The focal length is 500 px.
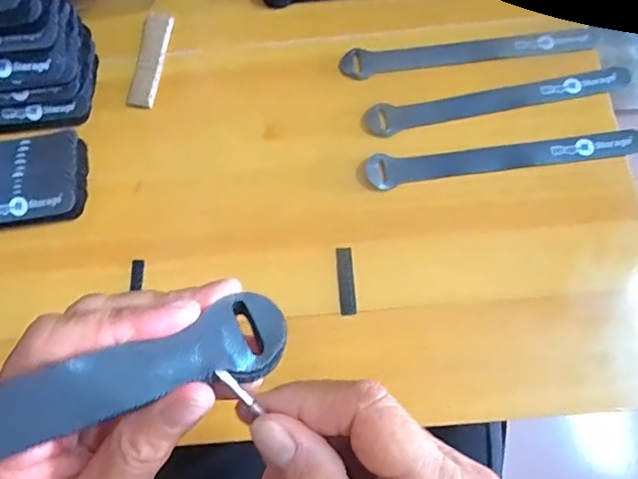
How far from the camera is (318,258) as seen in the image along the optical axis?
1.158 ft

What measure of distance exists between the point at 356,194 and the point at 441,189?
6.2 cm

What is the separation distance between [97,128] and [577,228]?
363 mm

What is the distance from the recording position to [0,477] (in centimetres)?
15.1

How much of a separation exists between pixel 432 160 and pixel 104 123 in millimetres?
256

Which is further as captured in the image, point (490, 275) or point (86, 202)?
point (86, 202)

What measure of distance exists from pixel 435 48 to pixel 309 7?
112 millimetres

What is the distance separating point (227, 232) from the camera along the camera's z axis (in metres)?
0.371

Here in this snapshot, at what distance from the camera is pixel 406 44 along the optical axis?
1.336 feet

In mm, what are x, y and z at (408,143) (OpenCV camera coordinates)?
(67, -71, 376)

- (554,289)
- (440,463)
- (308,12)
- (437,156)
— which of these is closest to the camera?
(440,463)

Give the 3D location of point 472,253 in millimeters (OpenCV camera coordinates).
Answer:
(106, 9, 345)

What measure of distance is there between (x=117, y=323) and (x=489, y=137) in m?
0.311

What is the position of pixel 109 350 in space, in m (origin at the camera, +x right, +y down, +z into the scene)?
(-0.063, 0.034, 0.153)

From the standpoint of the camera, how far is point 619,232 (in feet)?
1.133

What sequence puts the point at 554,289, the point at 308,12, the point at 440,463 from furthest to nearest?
the point at 308,12 > the point at 554,289 > the point at 440,463

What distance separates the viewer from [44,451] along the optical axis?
15.9cm

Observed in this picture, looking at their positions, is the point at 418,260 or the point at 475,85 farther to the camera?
the point at 475,85

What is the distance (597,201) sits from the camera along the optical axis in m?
0.352

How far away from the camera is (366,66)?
40.5 cm

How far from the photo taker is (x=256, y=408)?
166 millimetres

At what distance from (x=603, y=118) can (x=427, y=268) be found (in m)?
0.177

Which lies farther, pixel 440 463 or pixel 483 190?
pixel 483 190
